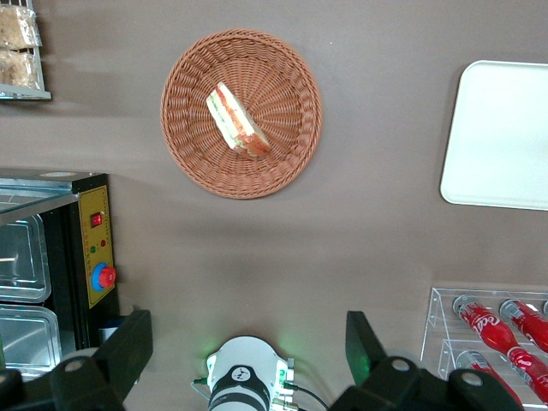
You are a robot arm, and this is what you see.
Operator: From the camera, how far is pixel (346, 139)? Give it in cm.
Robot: 64.9 cm
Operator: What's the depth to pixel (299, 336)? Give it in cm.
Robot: 75.8 cm
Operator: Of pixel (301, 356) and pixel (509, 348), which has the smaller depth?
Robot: pixel (509, 348)
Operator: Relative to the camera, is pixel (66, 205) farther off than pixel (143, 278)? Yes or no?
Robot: no
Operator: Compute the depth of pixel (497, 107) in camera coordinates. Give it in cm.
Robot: 61.7 cm
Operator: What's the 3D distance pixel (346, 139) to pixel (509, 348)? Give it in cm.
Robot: 46.4 cm
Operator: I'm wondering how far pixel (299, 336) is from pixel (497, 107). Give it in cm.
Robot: 61.9 cm
